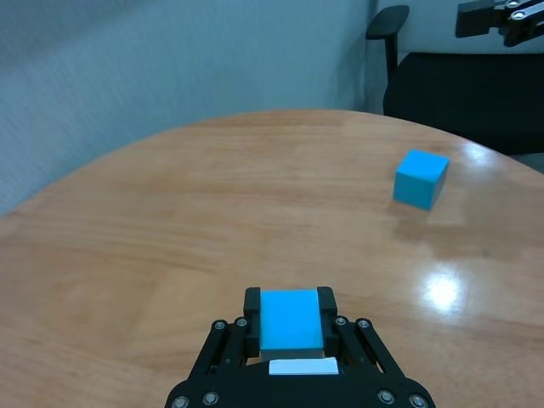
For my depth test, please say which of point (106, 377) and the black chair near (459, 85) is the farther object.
The black chair near (459, 85) is the farther one.
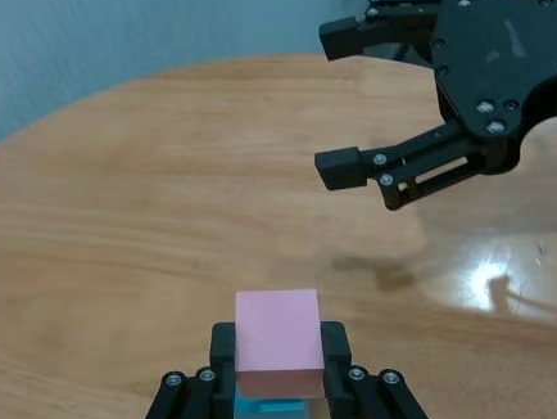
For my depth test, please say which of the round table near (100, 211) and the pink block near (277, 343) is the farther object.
The round table is the farther one.
